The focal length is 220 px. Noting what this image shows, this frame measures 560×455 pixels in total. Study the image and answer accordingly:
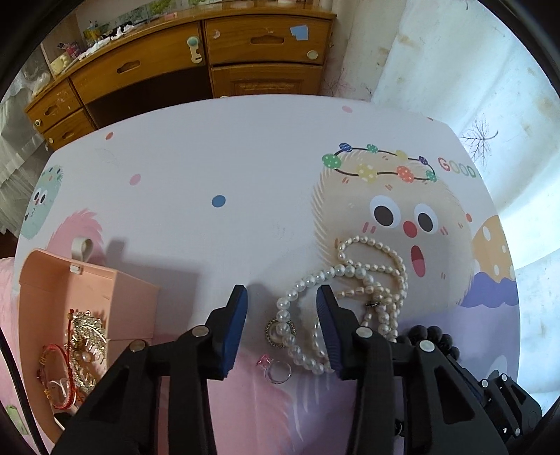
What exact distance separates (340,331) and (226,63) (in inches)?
26.41

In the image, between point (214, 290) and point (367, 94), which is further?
point (367, 94)

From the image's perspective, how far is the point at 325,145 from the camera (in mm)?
181

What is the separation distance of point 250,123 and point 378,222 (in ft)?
0.49

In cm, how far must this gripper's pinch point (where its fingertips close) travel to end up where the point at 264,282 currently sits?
1.1

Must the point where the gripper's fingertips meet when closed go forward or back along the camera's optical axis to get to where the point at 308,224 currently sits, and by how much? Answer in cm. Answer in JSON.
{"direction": "forward", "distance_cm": 2.0}

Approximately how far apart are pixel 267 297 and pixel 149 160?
16.4cm

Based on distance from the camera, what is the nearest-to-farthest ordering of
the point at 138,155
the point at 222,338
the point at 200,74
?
the point at 222,338
the point at 138,155
the point at 200,74

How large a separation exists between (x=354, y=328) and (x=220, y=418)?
0.10 m

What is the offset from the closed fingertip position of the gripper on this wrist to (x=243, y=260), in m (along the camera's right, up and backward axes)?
(-0.023, 0.020, -0.008)

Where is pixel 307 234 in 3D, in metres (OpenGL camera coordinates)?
(0.020, 0.002, -0.147)

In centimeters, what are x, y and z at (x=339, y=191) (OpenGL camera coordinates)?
(4.7, 3.6, -16.2)

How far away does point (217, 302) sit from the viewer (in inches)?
5.02

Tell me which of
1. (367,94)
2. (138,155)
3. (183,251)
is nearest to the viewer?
(183,251)

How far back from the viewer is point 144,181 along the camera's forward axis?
0.16 m

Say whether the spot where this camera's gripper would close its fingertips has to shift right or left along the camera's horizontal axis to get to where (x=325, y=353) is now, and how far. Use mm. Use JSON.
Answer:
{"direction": "right", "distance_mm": 29}

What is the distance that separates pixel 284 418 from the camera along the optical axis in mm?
101

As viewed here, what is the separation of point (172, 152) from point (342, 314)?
188mm

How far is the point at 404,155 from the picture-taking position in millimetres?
186

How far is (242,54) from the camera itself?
16.82 inches

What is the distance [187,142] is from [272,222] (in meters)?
0.12

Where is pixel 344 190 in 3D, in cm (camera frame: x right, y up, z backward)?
(5.2, 3.7, -16.3)

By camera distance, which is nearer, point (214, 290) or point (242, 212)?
point (214, 290)

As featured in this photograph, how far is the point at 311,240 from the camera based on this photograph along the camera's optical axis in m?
0.15

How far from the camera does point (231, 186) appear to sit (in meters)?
0.16

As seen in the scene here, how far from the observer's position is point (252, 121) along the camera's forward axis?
0.19 metres

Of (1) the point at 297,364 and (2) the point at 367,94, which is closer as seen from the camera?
(1) the point at 297,364
